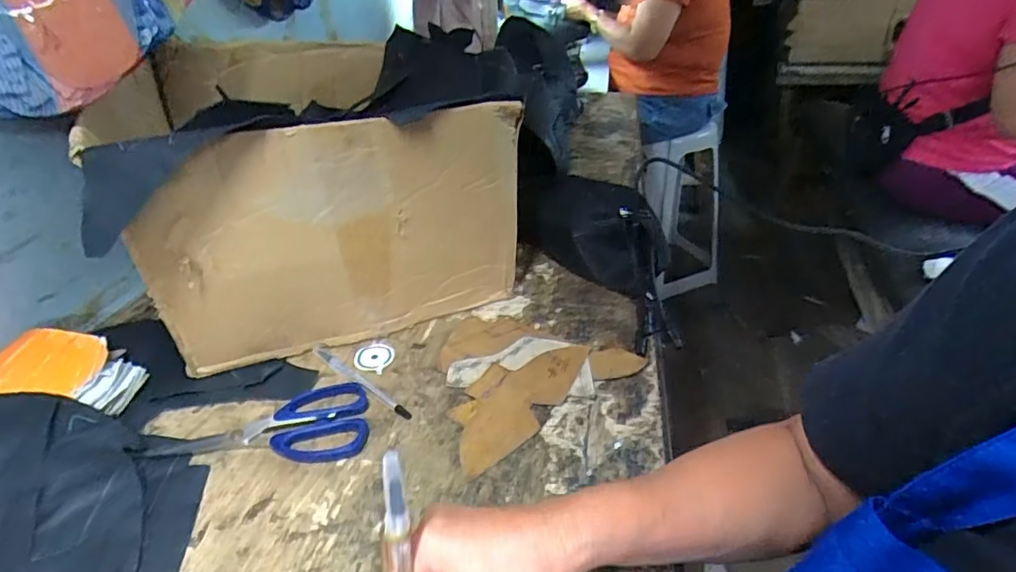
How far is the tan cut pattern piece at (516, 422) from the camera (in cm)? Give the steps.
Opposite edges: (460, 464), (587, 348)
Actual size across the view ≈ 15.9 cm
Size in pixels = √((587 - 460)² + (464 - 348)²) = 172 px
Focal length ≈ 530 px
Depth = focal length × actual size / size in pixels = 530 × 15.9 / 172 = 49.0 cm
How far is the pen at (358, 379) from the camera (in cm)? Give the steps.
Opposite edges: (314, 348), (411, 417)
Actual size across the view ≈ 11.4 cm
Size in pixels = √((411 - 314)² + (417 - 348)²) = 119 px
Depth = focal length × actual size / size in pixels = 530 × 11.4 / 119 = 50.8 cm
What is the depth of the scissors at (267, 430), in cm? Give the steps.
Opposite edges: (137, 454), (368, 395)
Actual size across the view ≈ 21.0 cm
Size in pixels = √((368 - 137)² + (454 - 395)²) = 238 px
Depth = focal length × actual size / size in pixels = 530 × 21.0 / 238 = 46.8 cm
